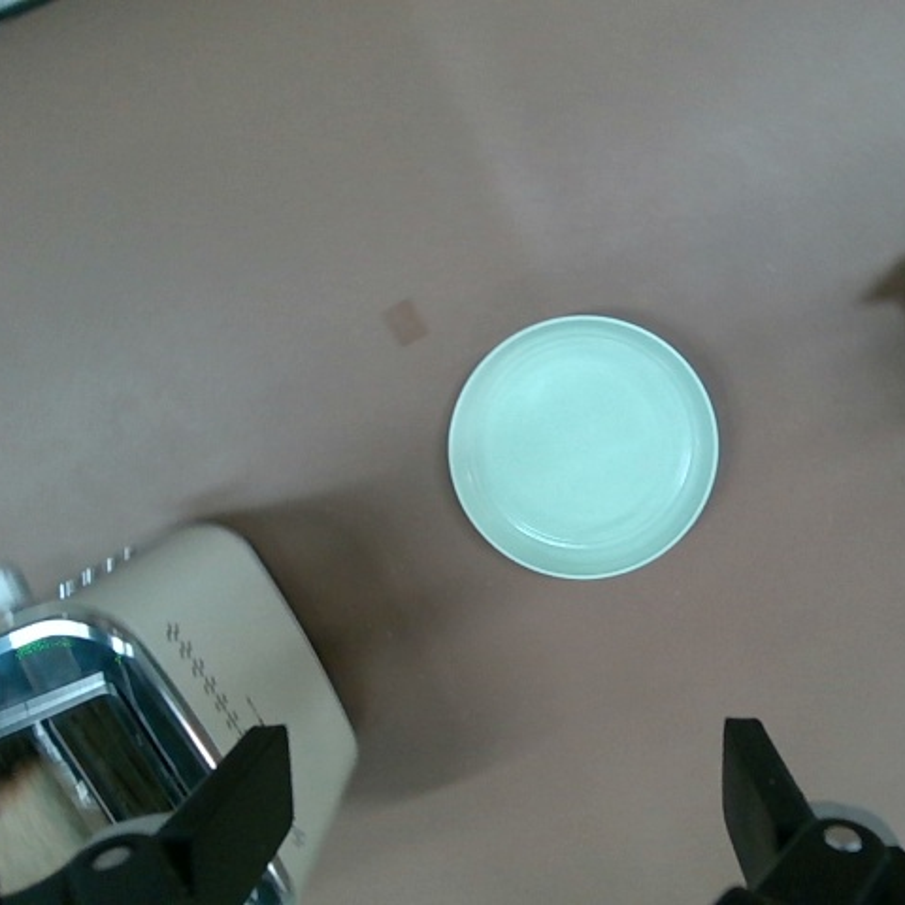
If the browned bread slice at pixel (16, 813) were knocked directly away from the toaster at pixel (157, 700), would it slide toward the left or right edge of the picture?
=> left
If the gripper needs to retreat from the browned bread slice at pixel (16, 813), does it go right or left from the camera's viewpoint?
=> right
